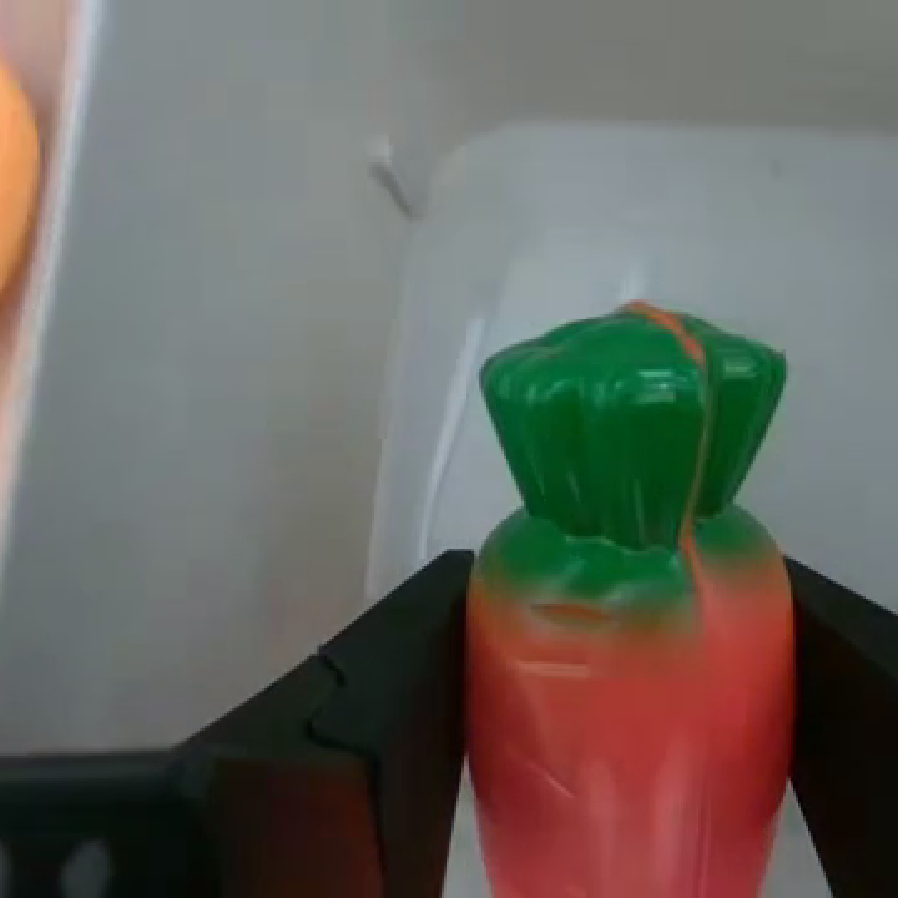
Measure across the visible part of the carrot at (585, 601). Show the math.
Actual size ≈ 3.4 cm
Edges: (470, 601), (791, 601)
Apparent size = 791 - 470 = 321 px
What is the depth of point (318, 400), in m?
0.116
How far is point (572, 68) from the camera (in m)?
0.131
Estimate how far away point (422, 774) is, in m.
0.074
